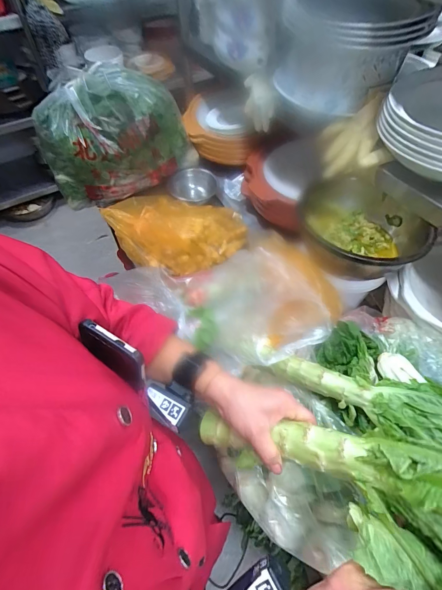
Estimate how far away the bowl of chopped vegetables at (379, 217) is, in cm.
64.9
